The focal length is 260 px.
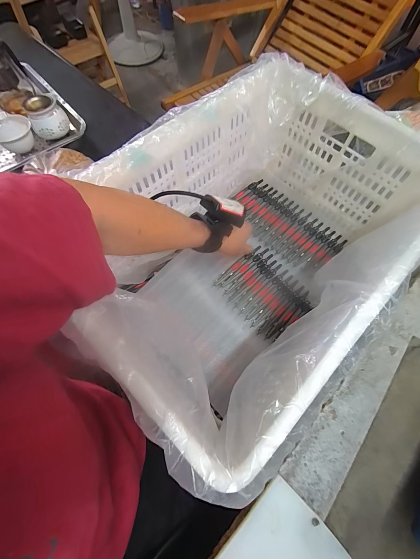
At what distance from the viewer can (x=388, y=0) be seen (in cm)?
89.1

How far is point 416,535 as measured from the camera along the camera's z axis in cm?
24.3

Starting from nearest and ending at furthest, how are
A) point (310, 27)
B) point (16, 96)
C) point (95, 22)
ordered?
point (16, 96), point (310, 27), point (95, 22)

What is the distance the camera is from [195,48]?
4.781 ft

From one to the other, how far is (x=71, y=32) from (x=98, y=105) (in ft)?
2.809

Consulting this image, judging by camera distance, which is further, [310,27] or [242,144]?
[310,27]

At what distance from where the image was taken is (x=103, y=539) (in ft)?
0.798

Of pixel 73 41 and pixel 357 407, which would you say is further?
pixel 73 41

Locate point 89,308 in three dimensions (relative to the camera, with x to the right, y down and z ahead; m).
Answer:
(-0.113, 0.028, 0.250)

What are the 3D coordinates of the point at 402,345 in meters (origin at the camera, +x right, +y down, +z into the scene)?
(0.250, 0.087, 0.326)

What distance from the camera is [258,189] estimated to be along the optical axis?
0.594 m

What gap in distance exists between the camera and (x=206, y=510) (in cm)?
31.4

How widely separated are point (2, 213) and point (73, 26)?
1605 mm

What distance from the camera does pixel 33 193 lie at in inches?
7.65

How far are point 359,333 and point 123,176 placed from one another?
0.325m

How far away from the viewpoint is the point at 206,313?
18.79 inches

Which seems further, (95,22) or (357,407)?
(95,22)

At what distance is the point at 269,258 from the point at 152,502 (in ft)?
1.422

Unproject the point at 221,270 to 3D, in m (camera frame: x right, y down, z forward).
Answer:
(0.026, -0.017, 0.517)

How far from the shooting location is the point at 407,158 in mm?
370

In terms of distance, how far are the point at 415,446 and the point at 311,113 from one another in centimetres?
49.1

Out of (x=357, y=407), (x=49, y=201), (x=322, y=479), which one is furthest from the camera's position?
(x=357, y=407)

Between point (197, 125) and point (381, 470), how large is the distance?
0.471m
